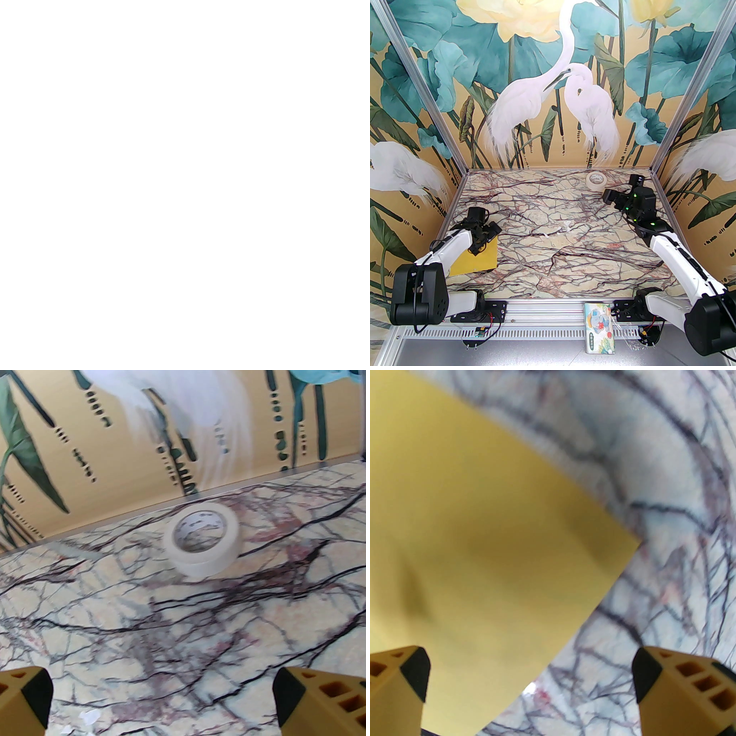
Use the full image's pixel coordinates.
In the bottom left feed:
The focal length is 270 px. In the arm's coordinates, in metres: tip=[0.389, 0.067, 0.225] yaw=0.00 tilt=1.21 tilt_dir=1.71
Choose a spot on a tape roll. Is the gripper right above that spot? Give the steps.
Tape roll: pixel (203, 545)
Going straight down, the gripper lands at: (240, 699)
Error right in the image ≈ -0.026 m
Error up in the image ≈ 0.225 m
Image right, in the arm's axes = (cos(yaw), sin(yaw)) = (cos(0.00), sin(0.00)) = (1.000, 0.000)
Image up, in the arm's axes = (-sin(yaw), cos(yaw)) = (0.000, 1.000)
Move = error right × image right + error up × image up = -0.026 × (1.000, 0.000) + 0.225 × (0.000, 1.000) = (-0.026, 0.225) m
Target = tip + move = (0.389, 0.067) + (-0.026, 0.225) = (0.363, 0.292) m
Distance to move = √((-0.026)² + 0.225²) = 0.226 m
Lined up (within 0.02 m)? 0.226 ≥ 0.02, so no
